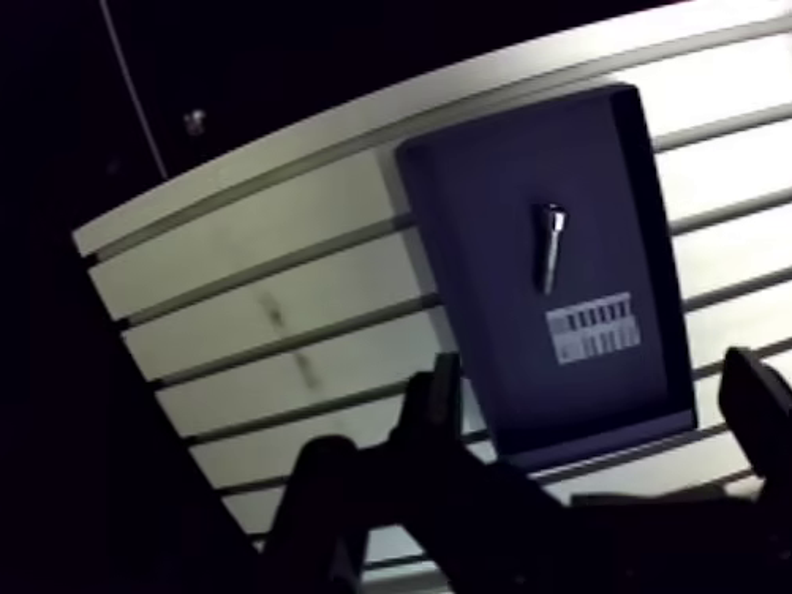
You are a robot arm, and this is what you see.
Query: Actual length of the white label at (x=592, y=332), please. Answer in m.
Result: approx. 0.051 m
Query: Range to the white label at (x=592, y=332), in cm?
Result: approx. 35.4 cm
